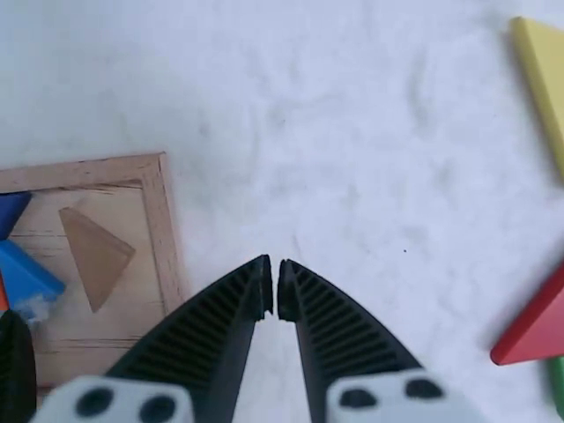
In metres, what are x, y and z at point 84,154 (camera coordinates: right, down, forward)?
(-0.081, -0.021, 0.168)

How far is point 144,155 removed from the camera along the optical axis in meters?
0.161

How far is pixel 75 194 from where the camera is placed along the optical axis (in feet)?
0.557

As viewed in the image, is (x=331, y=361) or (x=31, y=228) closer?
(x=331, y=361)

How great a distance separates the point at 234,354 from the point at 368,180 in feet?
0.282

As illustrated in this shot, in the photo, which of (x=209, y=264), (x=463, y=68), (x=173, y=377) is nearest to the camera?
(x=173, y=377)

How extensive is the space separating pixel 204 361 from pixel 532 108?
0.447ft

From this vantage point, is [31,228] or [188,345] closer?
[188,345]

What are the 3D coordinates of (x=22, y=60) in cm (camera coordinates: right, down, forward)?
(-10.3, -5.9, 16.1)

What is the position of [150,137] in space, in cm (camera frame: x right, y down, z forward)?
(-5.1, -2.7, 16.2)

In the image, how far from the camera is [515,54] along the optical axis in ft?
0.449

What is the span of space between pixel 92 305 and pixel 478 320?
170mm

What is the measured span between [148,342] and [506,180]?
0.134 meters

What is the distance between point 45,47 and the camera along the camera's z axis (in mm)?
159

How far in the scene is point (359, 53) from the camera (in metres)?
0.143

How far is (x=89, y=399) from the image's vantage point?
0.075 meters

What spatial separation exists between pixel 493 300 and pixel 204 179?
0.417 feet

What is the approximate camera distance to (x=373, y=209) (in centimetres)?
15.8

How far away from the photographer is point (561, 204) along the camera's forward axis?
0.490ft

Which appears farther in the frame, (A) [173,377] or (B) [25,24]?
(B) [25,24]

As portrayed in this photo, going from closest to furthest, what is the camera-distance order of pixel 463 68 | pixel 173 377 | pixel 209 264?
pixel 173 377 → pixel 463 68 → pixel 209 264

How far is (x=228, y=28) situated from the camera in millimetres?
147

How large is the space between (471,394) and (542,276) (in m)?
0.062
